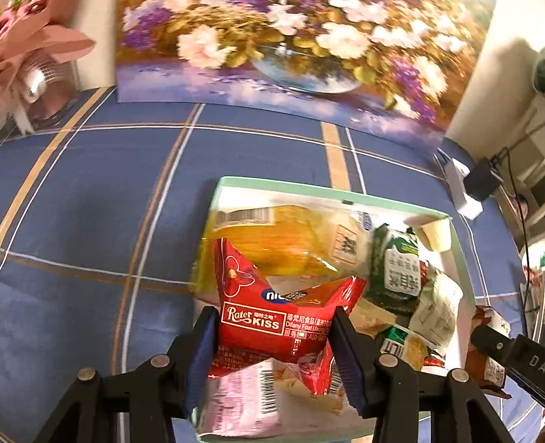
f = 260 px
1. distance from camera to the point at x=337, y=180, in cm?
about 31.6 cm
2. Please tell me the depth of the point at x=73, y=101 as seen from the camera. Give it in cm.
about 34.7 cm
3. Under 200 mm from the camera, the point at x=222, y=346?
yep
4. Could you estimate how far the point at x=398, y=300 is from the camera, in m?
about 0.196 m
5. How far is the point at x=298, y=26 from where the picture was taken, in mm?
about 286 mm
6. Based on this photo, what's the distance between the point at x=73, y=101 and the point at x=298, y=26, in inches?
about 16.7 in
